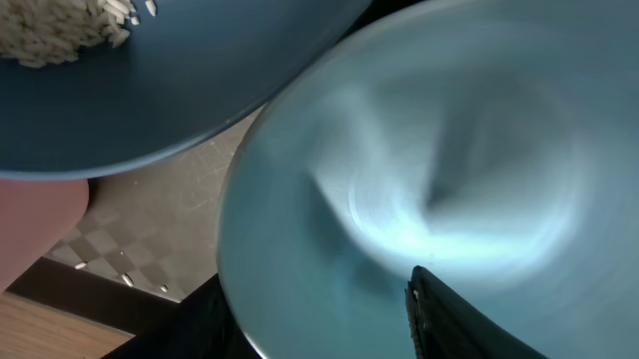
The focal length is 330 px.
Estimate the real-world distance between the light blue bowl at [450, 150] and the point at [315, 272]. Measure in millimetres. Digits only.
59

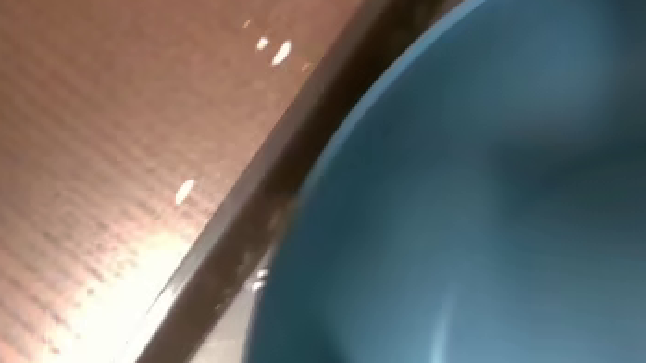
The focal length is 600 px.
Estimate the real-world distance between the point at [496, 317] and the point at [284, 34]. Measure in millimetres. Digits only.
93

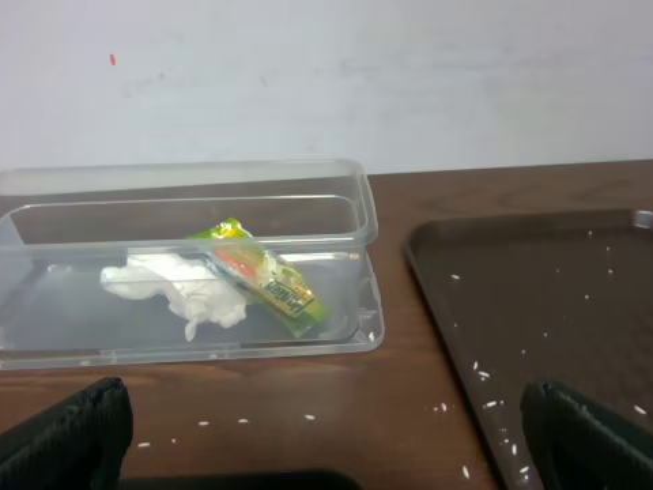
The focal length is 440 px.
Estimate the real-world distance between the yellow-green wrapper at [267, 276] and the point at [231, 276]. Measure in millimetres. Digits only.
24

